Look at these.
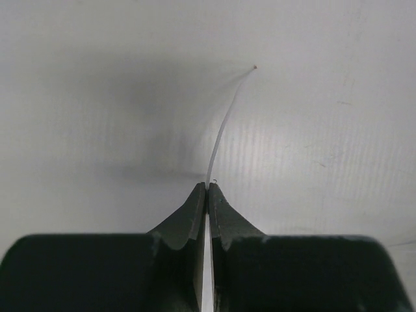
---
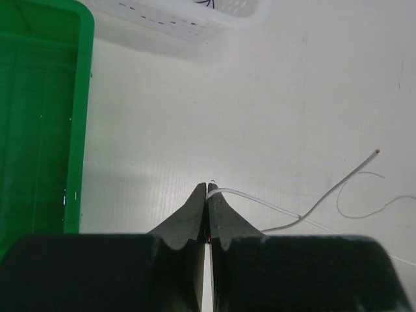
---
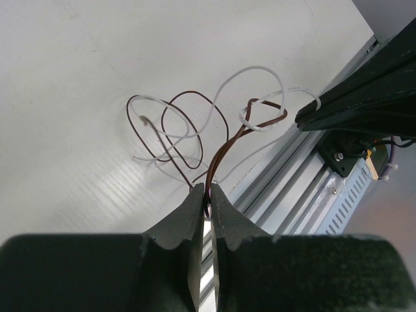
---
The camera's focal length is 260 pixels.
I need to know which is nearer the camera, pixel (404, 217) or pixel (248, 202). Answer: pixel (248, 202)
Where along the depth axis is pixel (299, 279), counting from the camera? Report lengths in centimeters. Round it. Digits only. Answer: 3
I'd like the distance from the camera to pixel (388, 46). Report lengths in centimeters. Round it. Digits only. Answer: 14
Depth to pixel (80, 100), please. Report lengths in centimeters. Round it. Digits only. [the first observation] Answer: 15
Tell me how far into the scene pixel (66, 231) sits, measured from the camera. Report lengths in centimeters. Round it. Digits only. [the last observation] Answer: 23
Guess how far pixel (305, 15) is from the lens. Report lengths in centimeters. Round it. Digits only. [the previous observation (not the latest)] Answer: 40
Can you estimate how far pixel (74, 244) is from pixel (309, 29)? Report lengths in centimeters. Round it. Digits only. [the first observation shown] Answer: 17
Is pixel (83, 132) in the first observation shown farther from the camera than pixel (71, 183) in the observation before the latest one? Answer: no
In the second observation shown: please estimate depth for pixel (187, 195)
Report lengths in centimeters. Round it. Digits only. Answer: 31
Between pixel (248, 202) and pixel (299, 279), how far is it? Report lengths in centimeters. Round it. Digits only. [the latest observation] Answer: 30
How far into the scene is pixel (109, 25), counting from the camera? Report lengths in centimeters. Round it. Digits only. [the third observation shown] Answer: 29
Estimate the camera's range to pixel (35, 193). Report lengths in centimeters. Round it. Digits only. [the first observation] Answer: 15
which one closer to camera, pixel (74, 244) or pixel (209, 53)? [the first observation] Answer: pixel (74, 244)
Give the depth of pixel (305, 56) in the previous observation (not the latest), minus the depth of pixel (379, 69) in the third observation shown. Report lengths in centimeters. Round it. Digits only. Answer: 25
